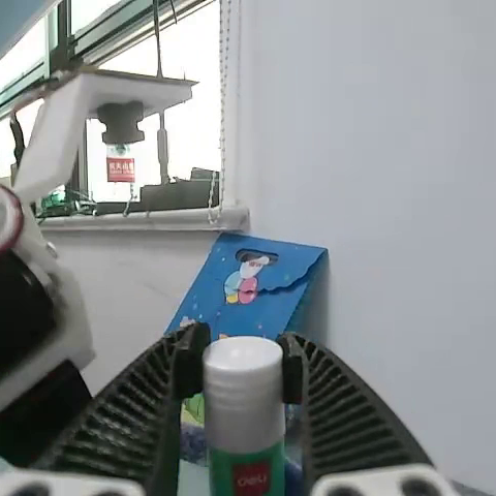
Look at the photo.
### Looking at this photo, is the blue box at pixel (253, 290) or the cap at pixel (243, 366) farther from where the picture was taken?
the blue box

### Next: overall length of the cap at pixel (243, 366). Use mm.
about 28 millimeters

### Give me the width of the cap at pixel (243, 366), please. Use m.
about 0.019 meters

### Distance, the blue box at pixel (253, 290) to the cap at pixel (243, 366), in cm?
about 45.2 centimeters

